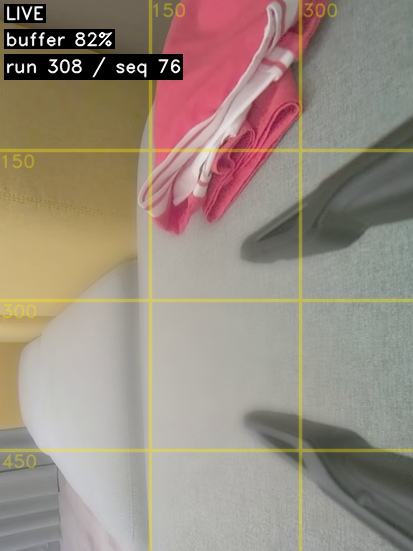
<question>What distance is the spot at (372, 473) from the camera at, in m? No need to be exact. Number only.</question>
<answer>0.06</answer>
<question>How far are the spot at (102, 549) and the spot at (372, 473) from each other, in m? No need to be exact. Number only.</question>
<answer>2.52</answer>
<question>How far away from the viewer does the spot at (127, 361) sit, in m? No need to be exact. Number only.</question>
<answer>0.66</answer>
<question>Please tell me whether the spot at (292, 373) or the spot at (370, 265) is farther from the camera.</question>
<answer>spot at (292, 373)</answer>
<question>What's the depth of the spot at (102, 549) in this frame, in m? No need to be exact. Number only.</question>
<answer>1.93</answer>
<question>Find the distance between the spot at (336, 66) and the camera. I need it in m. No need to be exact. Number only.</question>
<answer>0.23</answer>
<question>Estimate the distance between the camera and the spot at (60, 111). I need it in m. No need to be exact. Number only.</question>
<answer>0.62</answer>
